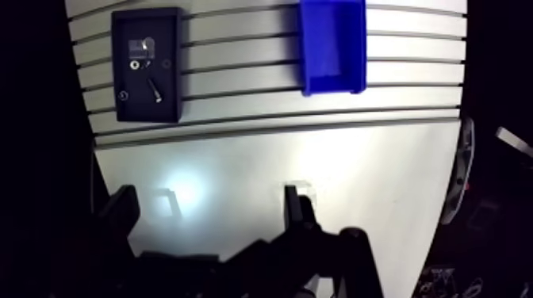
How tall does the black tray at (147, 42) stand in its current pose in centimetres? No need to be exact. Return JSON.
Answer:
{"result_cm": 3}
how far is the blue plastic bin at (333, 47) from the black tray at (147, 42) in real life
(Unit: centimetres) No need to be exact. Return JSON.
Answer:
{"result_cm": 33}
